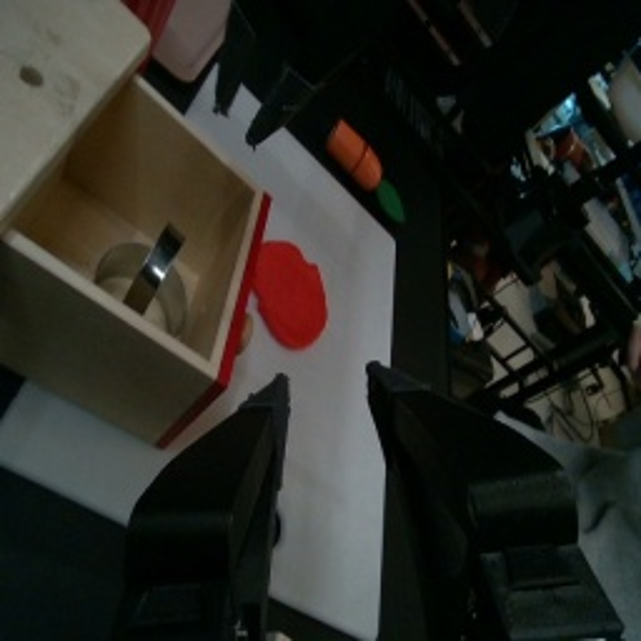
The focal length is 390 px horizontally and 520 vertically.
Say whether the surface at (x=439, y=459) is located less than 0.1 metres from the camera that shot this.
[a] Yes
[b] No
[a] Yes
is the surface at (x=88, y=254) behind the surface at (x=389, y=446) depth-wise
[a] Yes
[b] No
[a] Yes
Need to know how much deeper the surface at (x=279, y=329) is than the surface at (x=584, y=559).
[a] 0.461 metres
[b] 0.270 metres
[b] 0.270 metres
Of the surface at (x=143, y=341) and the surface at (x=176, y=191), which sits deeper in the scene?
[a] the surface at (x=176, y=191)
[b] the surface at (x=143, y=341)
[a] the surface at (x=176, y=191)
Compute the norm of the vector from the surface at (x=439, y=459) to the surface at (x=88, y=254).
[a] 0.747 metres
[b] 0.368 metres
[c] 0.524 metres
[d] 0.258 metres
[d] 0.258 metres
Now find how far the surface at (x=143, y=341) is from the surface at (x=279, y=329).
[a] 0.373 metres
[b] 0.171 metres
[b] 0.171 metres
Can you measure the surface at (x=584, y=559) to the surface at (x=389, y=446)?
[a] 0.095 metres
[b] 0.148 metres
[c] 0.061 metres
[c] 0.061 metres
